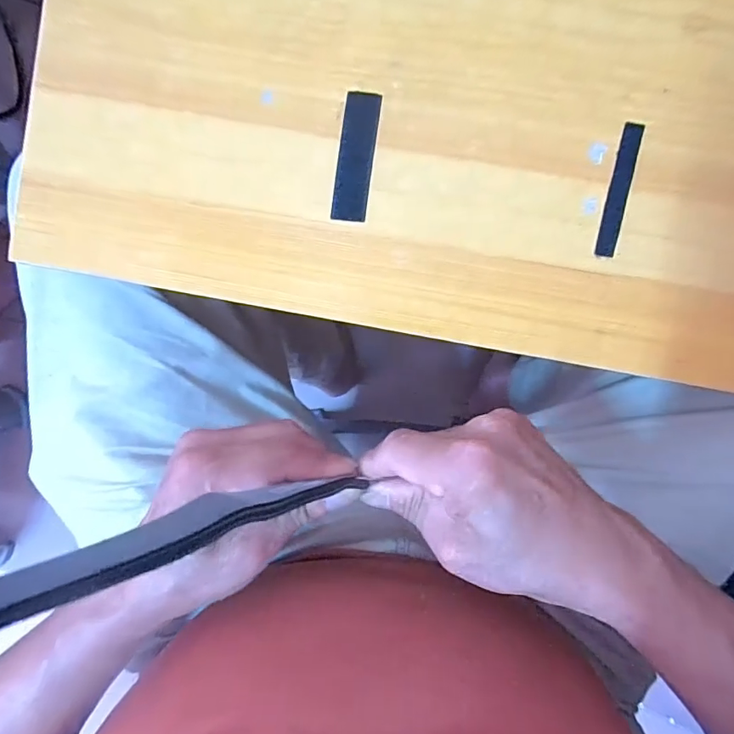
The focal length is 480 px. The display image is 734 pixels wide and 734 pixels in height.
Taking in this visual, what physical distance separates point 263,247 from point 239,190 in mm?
35

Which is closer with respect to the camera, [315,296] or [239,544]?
[239,544]

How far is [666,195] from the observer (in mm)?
263

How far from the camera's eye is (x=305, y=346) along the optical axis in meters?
0.603

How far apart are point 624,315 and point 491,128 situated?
0.411ft

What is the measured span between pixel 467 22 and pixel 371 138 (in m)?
0.080

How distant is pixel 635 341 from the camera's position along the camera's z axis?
0.265 meters

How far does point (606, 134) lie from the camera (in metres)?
0.260

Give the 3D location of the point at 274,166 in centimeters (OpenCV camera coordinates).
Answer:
(-5.2, -11.2, 27.0)

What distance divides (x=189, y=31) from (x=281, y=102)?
0.066 metres

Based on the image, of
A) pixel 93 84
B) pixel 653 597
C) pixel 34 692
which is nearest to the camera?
pixel 653 597

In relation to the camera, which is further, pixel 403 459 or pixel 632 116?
pixel 632 116

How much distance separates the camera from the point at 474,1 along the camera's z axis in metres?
0.262

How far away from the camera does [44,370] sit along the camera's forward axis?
13.18 inches

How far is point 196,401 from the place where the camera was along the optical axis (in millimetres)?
348

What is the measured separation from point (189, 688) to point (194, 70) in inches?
12.95

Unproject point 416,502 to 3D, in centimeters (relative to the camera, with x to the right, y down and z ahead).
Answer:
(2.6, 7.0, 24.9)

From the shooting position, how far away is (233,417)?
36.6cm

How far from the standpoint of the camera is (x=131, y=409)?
33.0cm

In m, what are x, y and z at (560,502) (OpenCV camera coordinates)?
(0.086, 0.060, 0.214)

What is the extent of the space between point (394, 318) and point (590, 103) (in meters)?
0.156

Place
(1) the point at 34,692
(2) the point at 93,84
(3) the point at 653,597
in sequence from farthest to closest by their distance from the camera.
(2) the point at 93,84 > (1) the point at 34,692 > (3) the point at 653,597
